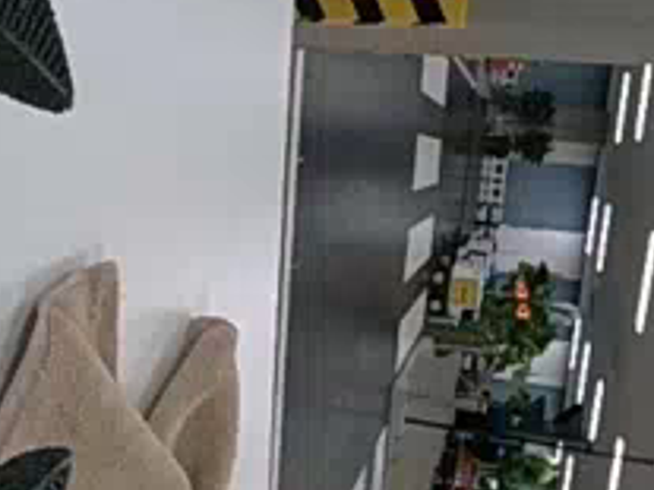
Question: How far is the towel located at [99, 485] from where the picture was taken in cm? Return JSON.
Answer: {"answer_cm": 35}

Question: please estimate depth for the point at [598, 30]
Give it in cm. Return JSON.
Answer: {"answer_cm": 209}

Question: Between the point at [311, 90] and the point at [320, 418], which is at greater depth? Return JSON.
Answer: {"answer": "point at [320, 418]"}

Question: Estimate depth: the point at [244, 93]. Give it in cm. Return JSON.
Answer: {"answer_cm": 53}

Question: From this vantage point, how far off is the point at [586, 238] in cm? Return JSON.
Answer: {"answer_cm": 1134}

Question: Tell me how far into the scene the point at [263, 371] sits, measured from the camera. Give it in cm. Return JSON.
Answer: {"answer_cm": 64}

